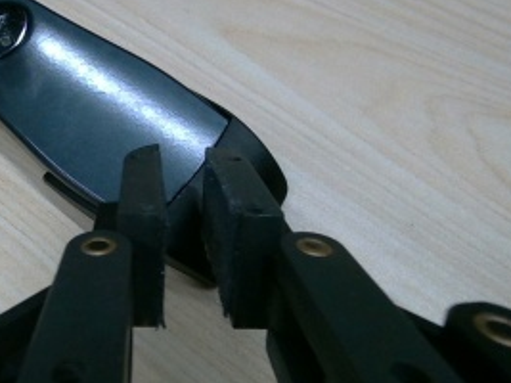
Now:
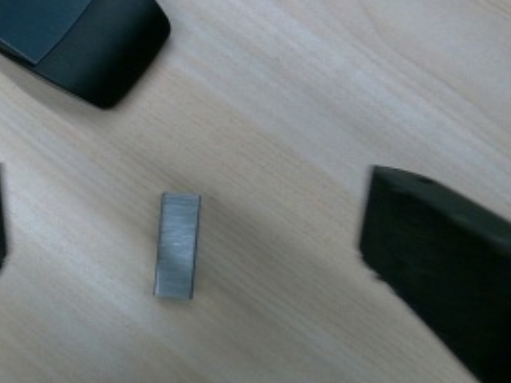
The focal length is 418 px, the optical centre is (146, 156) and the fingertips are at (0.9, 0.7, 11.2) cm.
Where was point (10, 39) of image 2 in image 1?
[102, 191]
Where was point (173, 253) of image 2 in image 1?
out of view
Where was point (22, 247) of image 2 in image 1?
out of view
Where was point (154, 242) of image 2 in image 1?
out of view
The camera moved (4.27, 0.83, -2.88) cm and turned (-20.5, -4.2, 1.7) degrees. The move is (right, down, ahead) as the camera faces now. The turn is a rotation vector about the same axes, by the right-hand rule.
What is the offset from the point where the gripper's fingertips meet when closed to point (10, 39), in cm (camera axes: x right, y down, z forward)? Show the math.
Match in image 1: (102, 191)
Lens distortion: small
Without the rotation = (102, 191) rotated by (20.5, 4.2, -1.7) degrees = (131, 39)
Parallax in x = 131 - 10 = 121 px
Pixels from centre = 131 - 146 = -15 px
Depth = (focal length * move right - pixels from centre * move ahead) / parallax = (418 * 4.27 - (-15) * (-2.88)) / 121 = (1784.86 - 43.2) / 121 = 1741.66 / 121 = 14.4 cm
Right of the camera = (x - centre x) * depth / focal length = (10 - 146) * 14.4 / 418 = -4.7 cm
Down from the camera = (y - centre y) * depth / focal length = (39 - 156) * 14.4 / 418 = -4.0 cm
From the fingertips = (right, down, depth) - fingertips = (-4.7, -4.0, 14.4) - (0.9, 0.7, 11.2) = (-5.6, -4.7, 3.2) cm
Between the fingers? no
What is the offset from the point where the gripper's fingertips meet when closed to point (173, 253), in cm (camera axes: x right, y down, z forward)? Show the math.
Match in image 1: out of view, so can't triangulate
Estimated depth ≈ 13.6 cm
Right of the camera = (x - centre x) * depth / focal length = (173 - 146) * 13.6 / 418 = 0.9 cm
Down from the camera = (y - centre y) * depth / focal length = (253 - 156) * 13.6 / 418 = 3.2 cm
From the fingertips = (right, down, depth) - fingertips = (0.9, 3.2, 13.6) - (0.9, 0.7, 11.2) = (0.0, 2.5, 2.4) cm
Between the fingers? no
